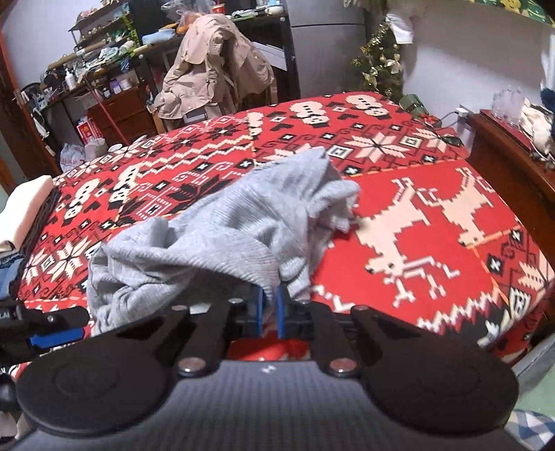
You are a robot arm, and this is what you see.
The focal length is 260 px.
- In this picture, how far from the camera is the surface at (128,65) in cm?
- about 136.5 centimeters
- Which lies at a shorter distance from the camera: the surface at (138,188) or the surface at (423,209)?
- the surface at (423,209)
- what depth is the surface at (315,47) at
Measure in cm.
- about 132.4 centimeters
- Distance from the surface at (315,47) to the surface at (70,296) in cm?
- about 172.1 centimeters
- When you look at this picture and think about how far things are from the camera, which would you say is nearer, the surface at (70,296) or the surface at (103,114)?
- the surface at (70,296)
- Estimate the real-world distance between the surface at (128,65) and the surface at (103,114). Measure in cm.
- about 46.0 centimeters
